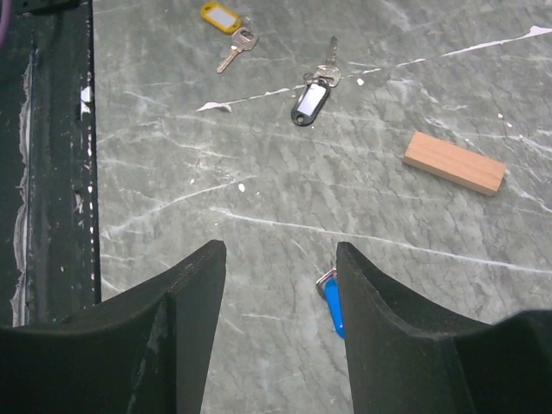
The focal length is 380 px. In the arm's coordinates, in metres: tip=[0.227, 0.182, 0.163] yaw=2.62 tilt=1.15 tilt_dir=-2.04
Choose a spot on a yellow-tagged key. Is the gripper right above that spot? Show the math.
Yellow-tagged key: pixel (228, 23)
Going straight down, the gripper lands at: (309, 281)
Offset right in the image ~ -0.077 m
Offset up in the image ~ 0.249 m
Image right, in the arm's axes = (cos(yaw), sin(yaw)) = (cos(2.62), sin(2.62)) = (-0.867, 0.498)
Image up, in the arm's axes = (-sin(yaw), cos(yaw)) = (-0.498, -0.867)
Move = offset right * image right + offset up * image up = -0.077 * (-0.867, 0.498) + 0.249 * (-0.498, -0.867) = (-0.057, -0.254) m
Target = tip + move = (0.227, 0.182) + (-0.057, -0.254) = (0.170, -0.072) m
Length of the move = sqrt((-0.057)**2 + (-0.254)**2) = 0.260 m
Lined up (within 0.02 m)? 0.260 >= 0.02, so no
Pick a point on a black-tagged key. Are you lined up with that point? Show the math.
Black-tagged key: pixel (314, 93)
Going straight down, the gripper lands at: (309, 281)
Offset right in the image ~ 0.007 m
Offset up in the image ~ 0.164 m
Image right, in the arm's axes = (cos(yaw), sin(yaw)) = (cos(2.62), sin(2.62)) = (-0.867, 0.498)
Image up, in the arm's axes = (-sin(yaw), cos(yaw)) = (-0.498, -0.867)
Move = offset right * image right + offset up * image up = 0.007 * (-0.867, 0.498) + 0.164 * (-0.498, -0.867) = (-0.088, -0.139) m
Target = tip + move = (0.227, 0.182) + (-0.088, -0.139) = (0.139, 0.043) m
Length of the move = sqrt((-0.088)**2 + (-0.139)**2) = 0.165 m
Lined up (within 0.02 m)? 0.165 >= 0.02, so no
